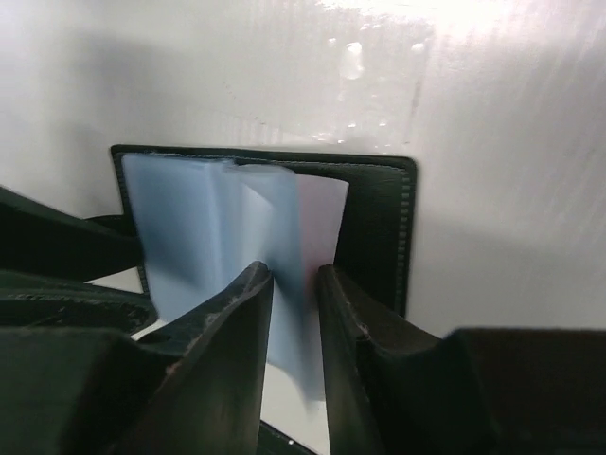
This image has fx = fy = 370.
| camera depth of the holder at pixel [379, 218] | 13.7 centimetres |
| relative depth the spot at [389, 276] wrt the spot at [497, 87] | 3.3 centimetres |
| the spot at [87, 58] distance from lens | 18.6 centimetres |
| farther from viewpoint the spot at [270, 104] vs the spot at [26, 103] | The spot at [26, 103] |
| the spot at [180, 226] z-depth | 18.2 centimetres |
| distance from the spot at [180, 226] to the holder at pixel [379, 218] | 9.9 centimetres |
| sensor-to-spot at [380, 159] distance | 13.1 centimetres |
